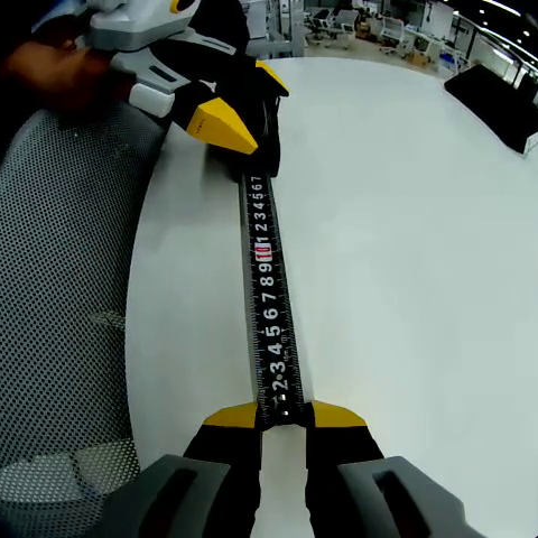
**Question:** the black tape measure, width
Reply in plain English.
**Answer:** The physical width of the black tape measure comes out to 2.3 centimetres.

**Question:** Looking at this photo, what's the depth of the black tape measure? Reply in plain English.
**Answer:** The distance from the camera to the black tape measure is 11.9 centimetres.

